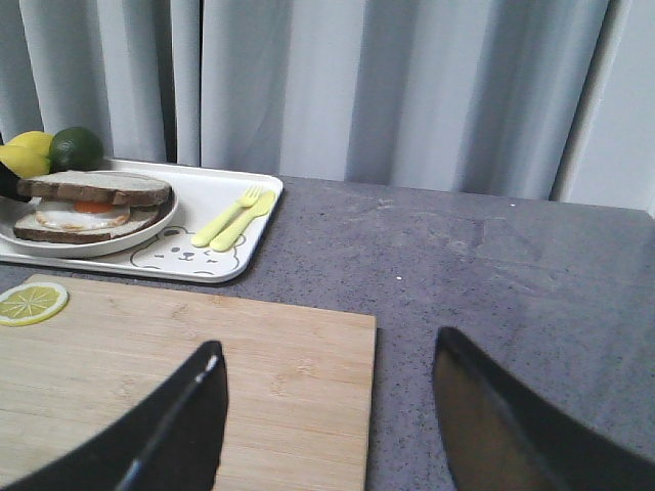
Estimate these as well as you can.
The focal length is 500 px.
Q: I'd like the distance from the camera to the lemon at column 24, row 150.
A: around 644 mm
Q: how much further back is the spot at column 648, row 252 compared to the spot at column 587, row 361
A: around 178 mm
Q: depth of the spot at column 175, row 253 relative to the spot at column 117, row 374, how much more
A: around 174 mm
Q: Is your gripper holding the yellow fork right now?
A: No, the yellow fork isn't in my gripper.
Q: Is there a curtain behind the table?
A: Yes, a grey curtain hangs behind the table.
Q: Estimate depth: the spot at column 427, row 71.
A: around 693 mm
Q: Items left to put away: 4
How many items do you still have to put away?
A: I still have 4 items to put away.
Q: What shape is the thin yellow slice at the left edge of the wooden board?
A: Round and flat
